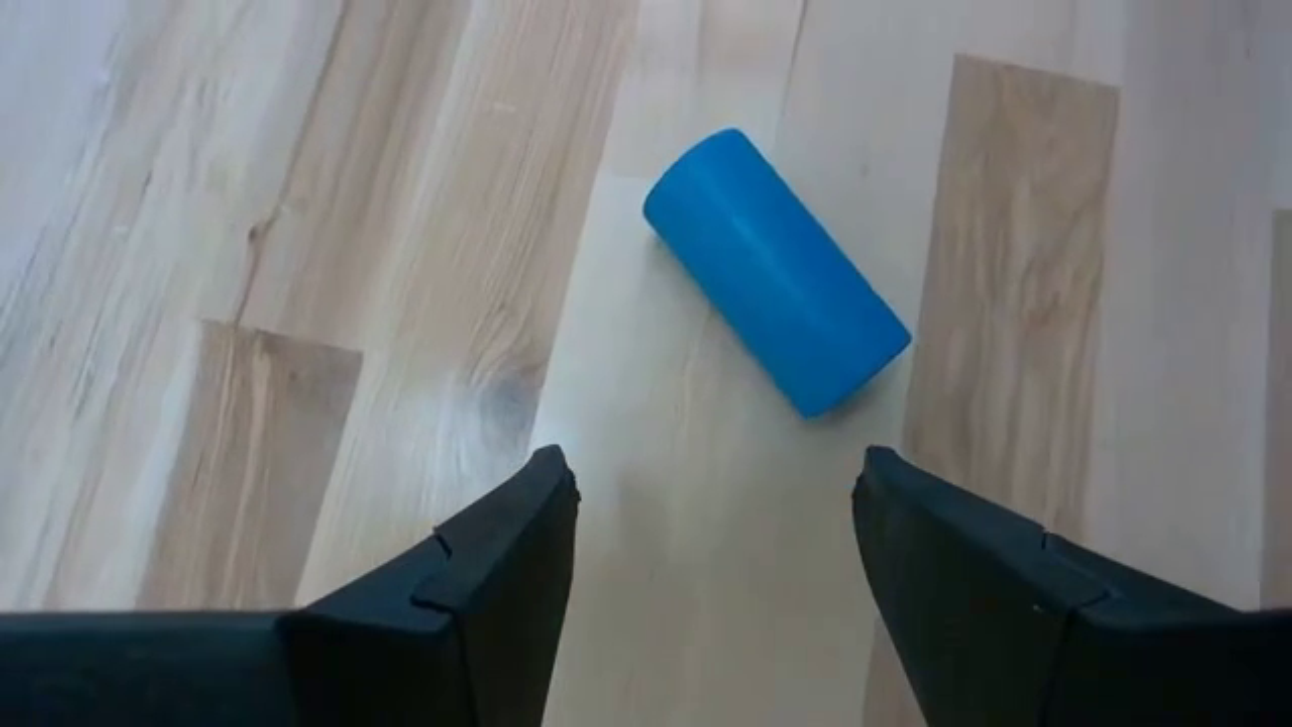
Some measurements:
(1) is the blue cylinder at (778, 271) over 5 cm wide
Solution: no
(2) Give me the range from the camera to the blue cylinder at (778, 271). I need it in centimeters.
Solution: 13.6 cm
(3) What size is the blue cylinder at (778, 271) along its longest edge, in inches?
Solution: 2.4 in
